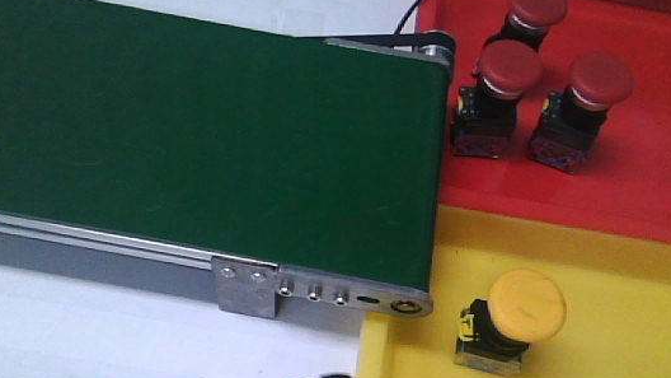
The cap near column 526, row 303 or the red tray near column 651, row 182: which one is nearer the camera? The cap
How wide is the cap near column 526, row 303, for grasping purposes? 3.7 cm
